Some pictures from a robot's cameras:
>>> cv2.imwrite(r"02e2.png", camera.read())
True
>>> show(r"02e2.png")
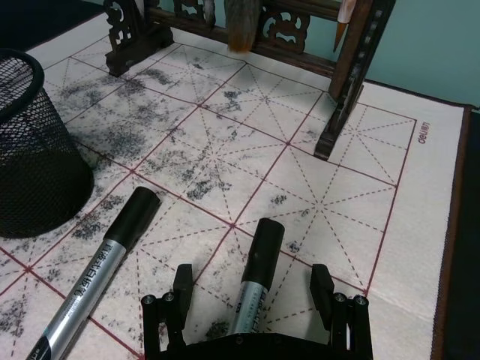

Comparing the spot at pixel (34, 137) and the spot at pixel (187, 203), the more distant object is the spot at pixel (187, 203).
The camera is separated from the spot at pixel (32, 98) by 16.1 cm.
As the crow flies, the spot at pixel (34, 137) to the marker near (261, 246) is 15.3 cm.
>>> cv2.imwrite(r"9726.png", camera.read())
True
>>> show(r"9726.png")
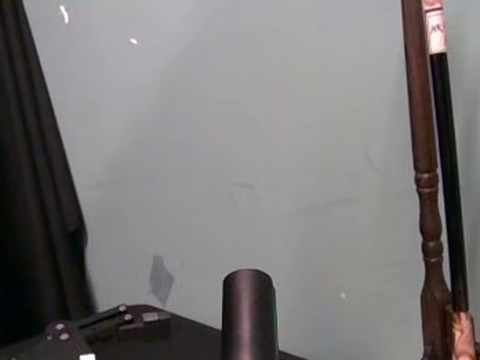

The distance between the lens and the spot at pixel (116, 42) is 72.1 cm.
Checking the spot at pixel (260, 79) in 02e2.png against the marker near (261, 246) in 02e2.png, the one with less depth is the marker near (261, 246) in 02e2.png.
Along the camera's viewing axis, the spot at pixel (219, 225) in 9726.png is 63.2 cm out.
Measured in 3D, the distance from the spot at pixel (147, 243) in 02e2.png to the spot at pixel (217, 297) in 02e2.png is 6.3 cm.
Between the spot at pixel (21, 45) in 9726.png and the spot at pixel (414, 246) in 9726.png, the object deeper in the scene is the spot at pixel (21, 45) in 9726.png.
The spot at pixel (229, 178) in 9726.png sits 60.3 cm from the camera.
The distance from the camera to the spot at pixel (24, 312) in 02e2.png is 17.9 cm.
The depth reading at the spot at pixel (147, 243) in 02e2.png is 20.9 cm.
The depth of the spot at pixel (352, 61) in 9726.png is 45.8 cm.
